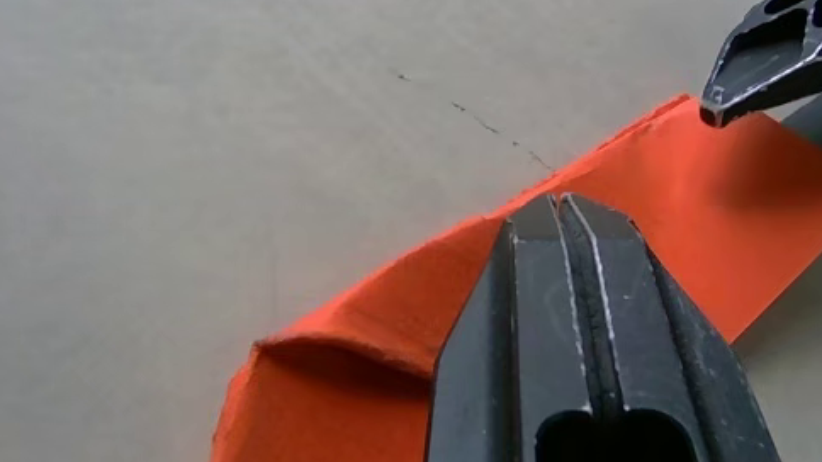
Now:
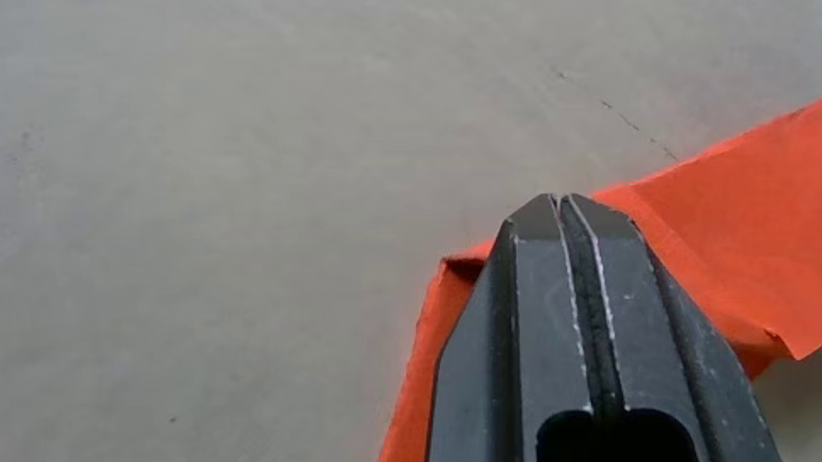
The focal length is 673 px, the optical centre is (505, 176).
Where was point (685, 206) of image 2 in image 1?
hidden
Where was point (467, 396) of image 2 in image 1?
on the gripper
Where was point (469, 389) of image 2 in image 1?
on the gripper
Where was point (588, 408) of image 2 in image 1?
on the gripper
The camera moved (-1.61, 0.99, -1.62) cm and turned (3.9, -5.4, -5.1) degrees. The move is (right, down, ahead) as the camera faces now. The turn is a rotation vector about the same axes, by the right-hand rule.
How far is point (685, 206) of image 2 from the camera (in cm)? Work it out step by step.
Match in image 1: hidden, so can't triangulate
Estimated depth ≈ 12.0 cm
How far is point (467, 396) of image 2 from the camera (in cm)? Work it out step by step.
Match in image 1: it moves with the camera, so can't triangulate
Estimated depth ≈ 6.3 cm
